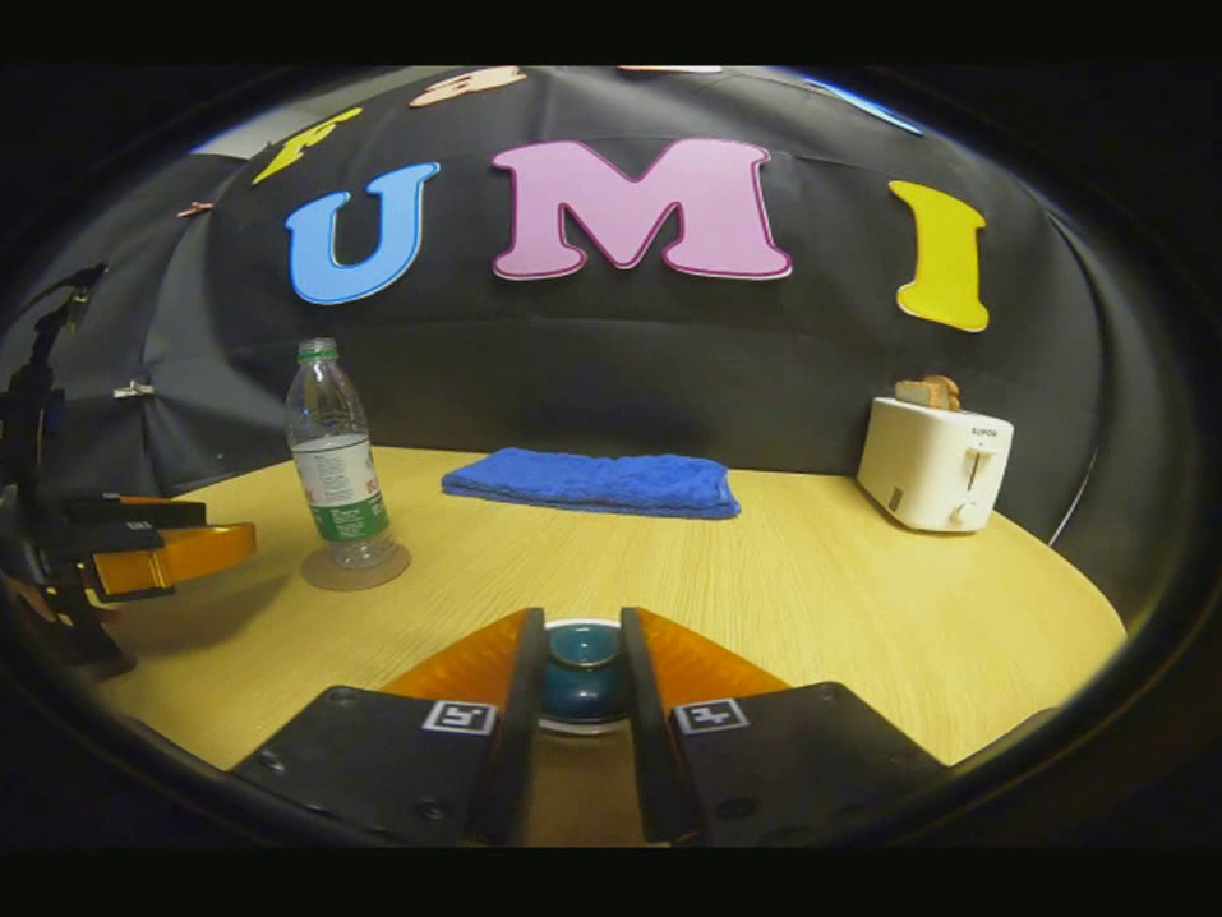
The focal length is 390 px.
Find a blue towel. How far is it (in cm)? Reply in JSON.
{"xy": [672, 487], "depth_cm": 43.2}
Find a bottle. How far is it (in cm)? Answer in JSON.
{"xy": [326, 427], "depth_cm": 22.4}
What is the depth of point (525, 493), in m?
0.43
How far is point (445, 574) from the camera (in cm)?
28.8
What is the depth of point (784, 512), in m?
0.40
